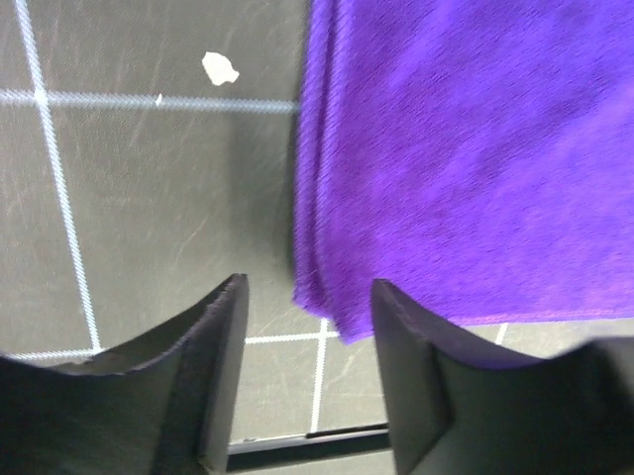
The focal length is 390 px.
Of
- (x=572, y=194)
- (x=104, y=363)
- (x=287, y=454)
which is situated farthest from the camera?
(x=287, y=454)

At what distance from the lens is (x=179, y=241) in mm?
159

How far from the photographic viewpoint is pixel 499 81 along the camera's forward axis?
152 mm

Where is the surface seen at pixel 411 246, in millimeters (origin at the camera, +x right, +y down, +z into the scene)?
(42, 3, 176)

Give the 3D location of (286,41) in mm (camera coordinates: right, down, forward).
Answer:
(-11, -70, 135)

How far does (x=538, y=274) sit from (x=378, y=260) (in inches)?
3.45

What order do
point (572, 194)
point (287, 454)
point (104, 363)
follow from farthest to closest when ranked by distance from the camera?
1. point (287, 454)
2. point (572, 194)
3. point (104, 363)

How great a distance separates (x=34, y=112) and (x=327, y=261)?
119 millimetres

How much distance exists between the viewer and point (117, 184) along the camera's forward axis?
0.476ft

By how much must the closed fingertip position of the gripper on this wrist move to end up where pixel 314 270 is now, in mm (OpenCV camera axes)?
(2, -5, 21)

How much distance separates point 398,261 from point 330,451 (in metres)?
0.134

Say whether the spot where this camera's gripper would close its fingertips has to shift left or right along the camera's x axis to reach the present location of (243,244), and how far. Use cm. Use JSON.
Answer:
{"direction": "left", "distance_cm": 2.8}

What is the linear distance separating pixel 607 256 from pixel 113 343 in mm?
247

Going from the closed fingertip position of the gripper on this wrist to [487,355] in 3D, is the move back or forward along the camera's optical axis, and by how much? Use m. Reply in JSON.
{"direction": "back", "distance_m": 0.078}

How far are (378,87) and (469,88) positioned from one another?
37 mm

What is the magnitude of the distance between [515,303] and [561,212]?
51mm

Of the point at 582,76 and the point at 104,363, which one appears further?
the point at 582,76

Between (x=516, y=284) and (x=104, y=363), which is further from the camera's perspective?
(x=516, y=284)

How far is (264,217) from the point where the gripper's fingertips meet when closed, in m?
0.036

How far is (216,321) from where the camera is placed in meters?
0.103

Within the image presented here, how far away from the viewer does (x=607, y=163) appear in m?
0.176

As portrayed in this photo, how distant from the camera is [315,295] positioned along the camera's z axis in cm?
17.5

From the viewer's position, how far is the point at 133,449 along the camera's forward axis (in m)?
0.061

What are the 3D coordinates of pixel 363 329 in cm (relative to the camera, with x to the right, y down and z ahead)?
(2.1, 4.2, 18.5)

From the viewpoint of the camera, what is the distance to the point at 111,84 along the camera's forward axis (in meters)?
0.131

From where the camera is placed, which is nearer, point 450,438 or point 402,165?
point 450,438

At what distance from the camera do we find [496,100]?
15.5 centimetres
